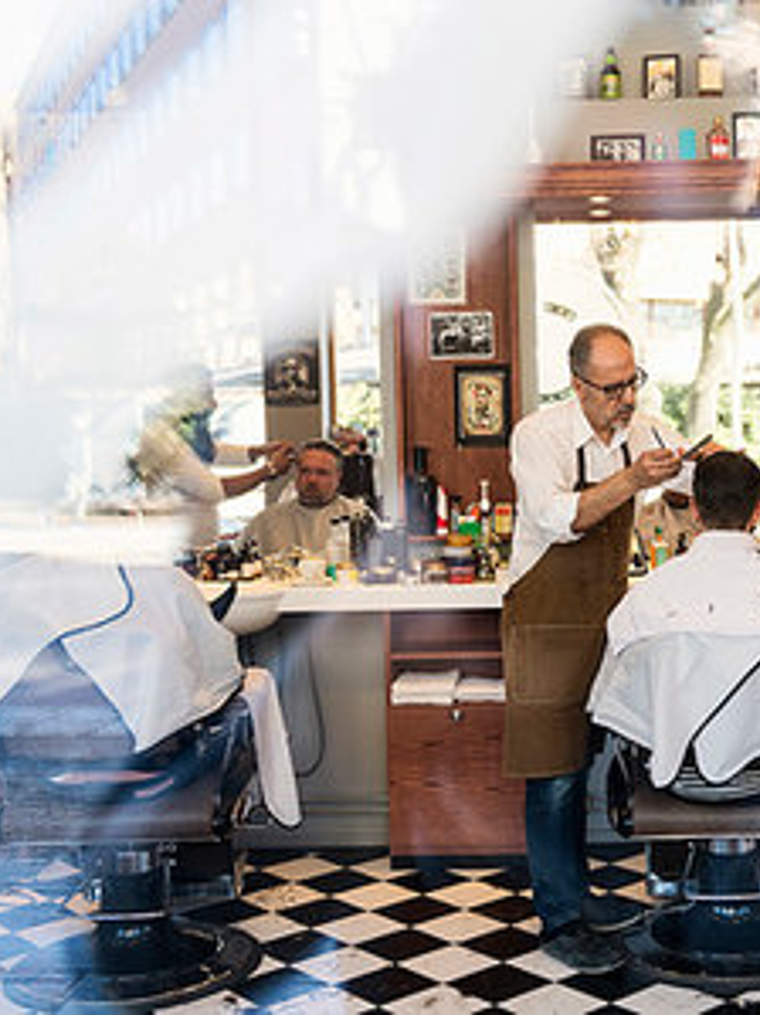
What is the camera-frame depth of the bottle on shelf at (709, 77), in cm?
239.4
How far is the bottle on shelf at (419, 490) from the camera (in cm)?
297.5
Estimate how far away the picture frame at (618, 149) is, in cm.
280.9
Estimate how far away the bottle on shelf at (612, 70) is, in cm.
245.3
